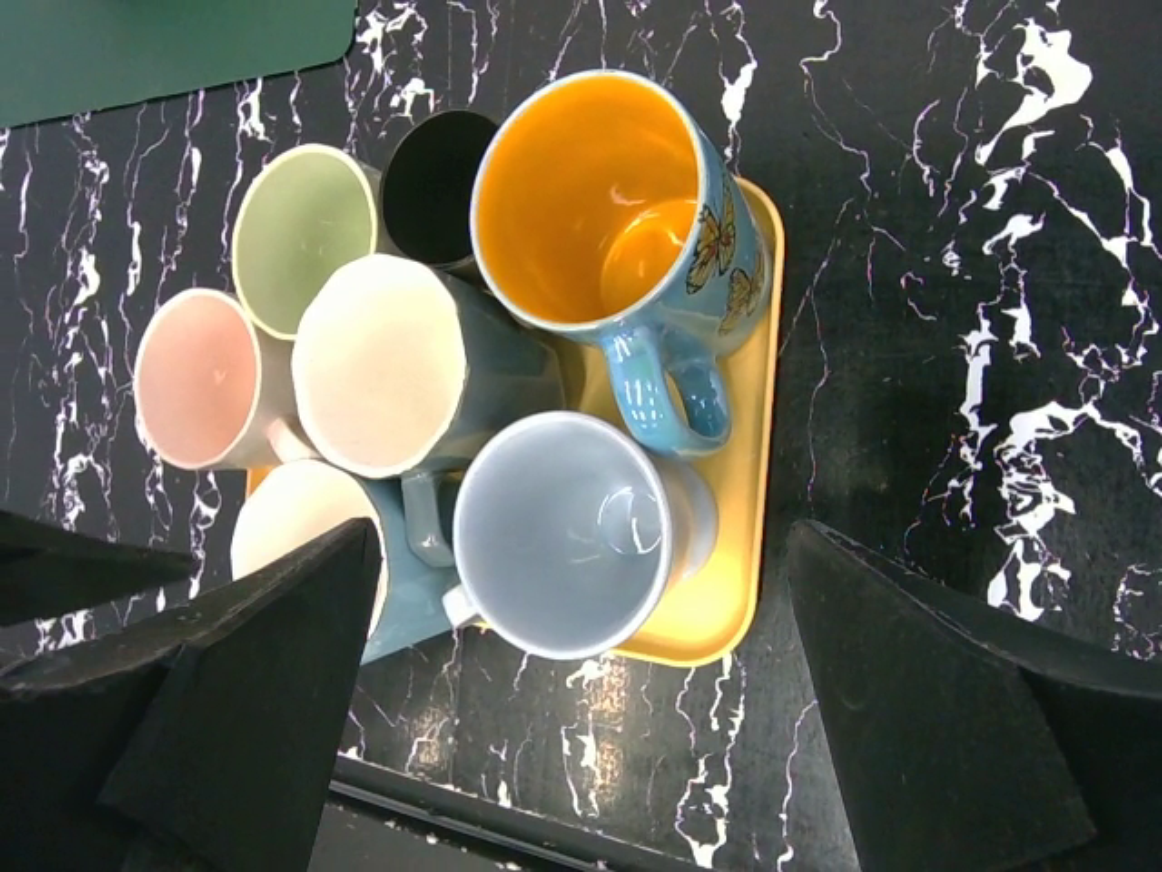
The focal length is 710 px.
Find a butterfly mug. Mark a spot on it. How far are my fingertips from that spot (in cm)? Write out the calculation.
Where the fingertips would meet: pixel (579, 536), depth: about 14.9 cm
Butterfly mug: pixel (620, 244), depth: about 33.5 cm
Ahead = object depth - fingertip depth = 33.5 - 14.9 = 18.6 cm
Right of the fingertips: about 1.7 cm
Down from the fingertips: about -11.3 cm
Straight-line distance = sqrt(ahead^2 + right^2 + down^2) = sqrt(18.6^2 + 1.7^2 + (-11.3)^2) = 21.8 cm
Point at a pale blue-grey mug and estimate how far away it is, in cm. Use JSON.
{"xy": [304, 498], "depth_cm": 28.0}
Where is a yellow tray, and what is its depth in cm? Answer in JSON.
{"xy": [703, 616], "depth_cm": 32.2}
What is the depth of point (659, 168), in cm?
28.0
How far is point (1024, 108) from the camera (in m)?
0.281
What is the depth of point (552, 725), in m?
0.354
